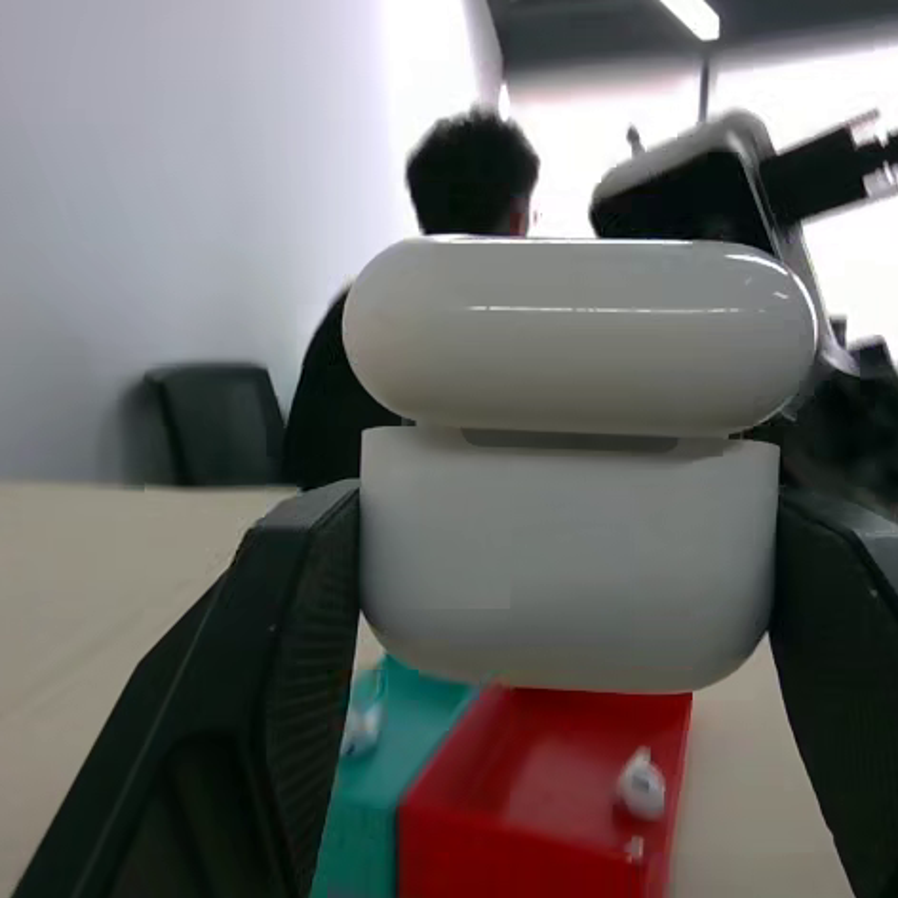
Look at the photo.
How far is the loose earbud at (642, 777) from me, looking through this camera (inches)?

10.7 inches

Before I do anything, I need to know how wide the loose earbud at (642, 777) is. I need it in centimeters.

1.7 centimeters

